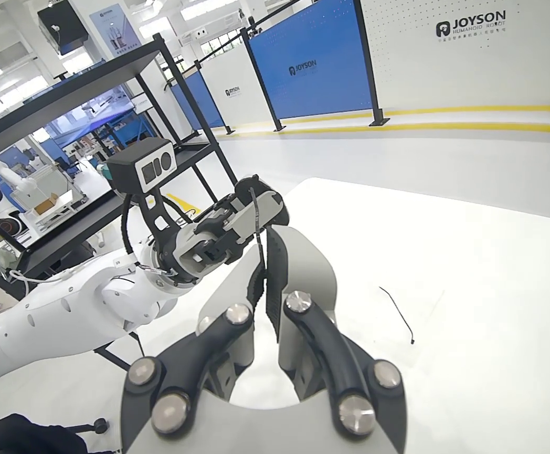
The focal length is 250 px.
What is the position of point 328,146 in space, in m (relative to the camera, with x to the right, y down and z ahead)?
(0.524, -0.772, 2.559)

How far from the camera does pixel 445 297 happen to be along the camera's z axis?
0.340 metres

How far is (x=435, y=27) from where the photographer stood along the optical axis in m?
1.741

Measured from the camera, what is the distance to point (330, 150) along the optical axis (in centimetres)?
247.0

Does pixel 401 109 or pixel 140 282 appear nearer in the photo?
pixel 140 282

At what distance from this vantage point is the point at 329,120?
3.097m

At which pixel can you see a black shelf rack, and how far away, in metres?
[103,72], 0.708 metres

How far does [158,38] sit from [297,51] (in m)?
2.407

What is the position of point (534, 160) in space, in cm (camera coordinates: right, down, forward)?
(138.9, -35.0, 129.9)

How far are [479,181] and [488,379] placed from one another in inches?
58.12

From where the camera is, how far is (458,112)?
1.976 metres

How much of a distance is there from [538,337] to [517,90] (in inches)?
86.32

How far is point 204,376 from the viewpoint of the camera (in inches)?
2.60

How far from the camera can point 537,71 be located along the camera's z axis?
149.1 centimetres

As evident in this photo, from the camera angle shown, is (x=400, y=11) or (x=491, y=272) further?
(x=400, y=11)

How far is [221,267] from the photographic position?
591mm

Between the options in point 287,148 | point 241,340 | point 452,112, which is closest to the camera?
point 241,340

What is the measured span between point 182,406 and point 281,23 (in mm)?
3395
